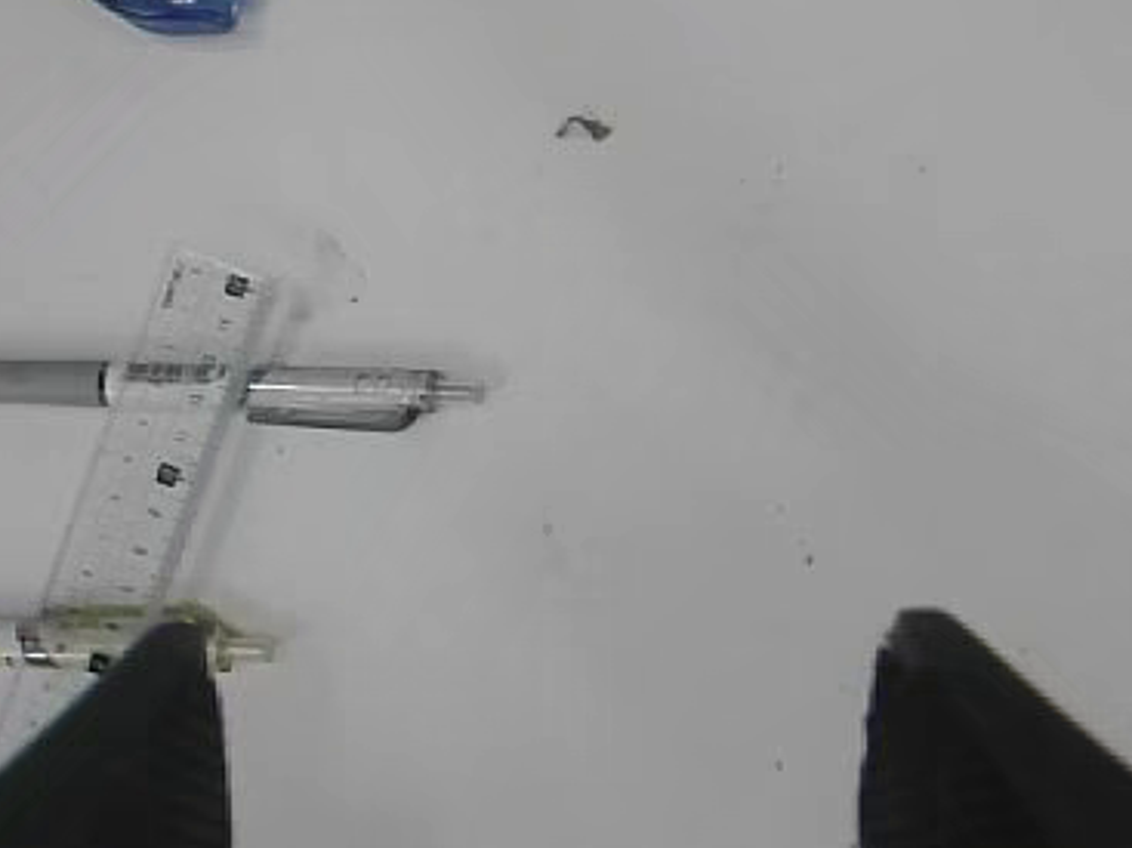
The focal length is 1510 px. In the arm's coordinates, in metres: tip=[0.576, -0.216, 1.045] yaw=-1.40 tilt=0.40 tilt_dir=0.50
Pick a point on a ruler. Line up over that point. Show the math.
Ruler: pixel (183, 393)
Where the gripper would land: (651, 389)
Offset right in the picture ≈ -0.116 m
Offset up in the picture ≈ -0.001 m
Picture right, in the arm's axes = (cos(yaw), sin(yaw)) = (cos(-1.40), sin(-1.40)) = (0.170, -0.985)
Picture up, in the arm's axes = (-sin(yaw), cos(yaw)) = (0.985, 0.170)
Move = offset right · picture right + offset up · picture up = -0.116 · (0.170, -0.985) + (-0.001) · (0.985, 0.170) = (-0.021, 0.114) m
New position = tip + move = (0.576, -0.216) + (-0.021, 0.114) = (0.555, -0.102) m
Distance to move = √((-0.021)² + 0.114²) = 0.116 m
Lined up already (within 0.02 m)? 0.116 ≥ 0.02, so no
